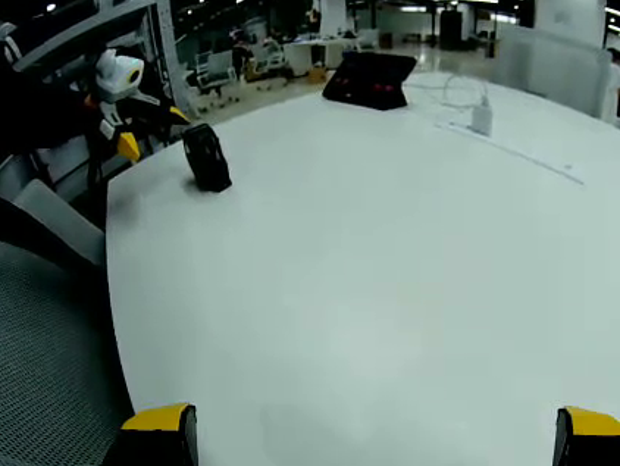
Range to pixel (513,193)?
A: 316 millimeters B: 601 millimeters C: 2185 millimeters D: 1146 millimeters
A
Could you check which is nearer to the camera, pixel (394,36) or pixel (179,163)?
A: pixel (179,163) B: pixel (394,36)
A
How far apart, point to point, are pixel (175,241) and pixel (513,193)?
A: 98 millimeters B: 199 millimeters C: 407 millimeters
C
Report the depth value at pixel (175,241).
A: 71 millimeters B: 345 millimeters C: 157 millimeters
B
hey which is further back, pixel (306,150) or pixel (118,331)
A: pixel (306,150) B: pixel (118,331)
A
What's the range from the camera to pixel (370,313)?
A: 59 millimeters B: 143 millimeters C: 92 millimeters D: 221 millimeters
D
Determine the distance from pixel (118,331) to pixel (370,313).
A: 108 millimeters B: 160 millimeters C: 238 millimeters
C
